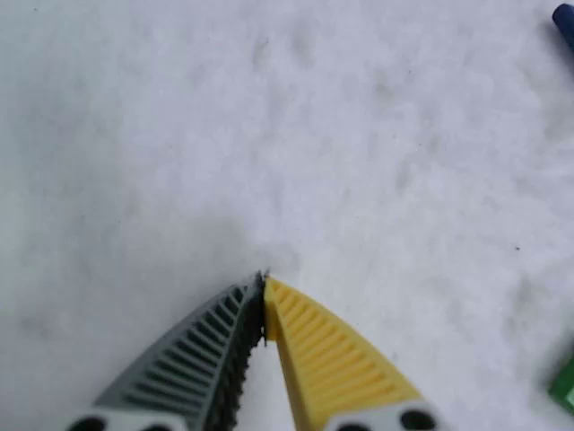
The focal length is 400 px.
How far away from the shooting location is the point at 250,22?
15.2 cm

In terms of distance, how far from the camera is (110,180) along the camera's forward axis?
0.15 meters

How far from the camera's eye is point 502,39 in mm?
146

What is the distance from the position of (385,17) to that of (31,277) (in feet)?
0.52

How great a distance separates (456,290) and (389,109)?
67mm

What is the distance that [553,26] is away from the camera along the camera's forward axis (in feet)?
0.48

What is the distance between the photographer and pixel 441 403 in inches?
5.19

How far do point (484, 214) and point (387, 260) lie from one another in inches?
1.44

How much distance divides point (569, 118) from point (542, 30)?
1.33 inches

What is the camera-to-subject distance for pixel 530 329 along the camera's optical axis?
0.438 feet

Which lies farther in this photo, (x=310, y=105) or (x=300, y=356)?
(x=310, y=105)

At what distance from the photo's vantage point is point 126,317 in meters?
0.14

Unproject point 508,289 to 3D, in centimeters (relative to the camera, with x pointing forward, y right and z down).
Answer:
(13.6, 7.4, 2.5)

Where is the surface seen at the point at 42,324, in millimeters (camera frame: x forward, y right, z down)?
(141, -85, 38)

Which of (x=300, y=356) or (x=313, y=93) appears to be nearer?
(x=300, y=356)

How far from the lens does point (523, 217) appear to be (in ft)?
0.45

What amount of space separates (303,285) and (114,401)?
0.07 meters

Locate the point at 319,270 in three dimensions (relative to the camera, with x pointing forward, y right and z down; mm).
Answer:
(139, 11, 19)

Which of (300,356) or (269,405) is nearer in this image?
(300,356)

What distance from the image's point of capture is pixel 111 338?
0.14 meters

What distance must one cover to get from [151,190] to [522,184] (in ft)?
0.42
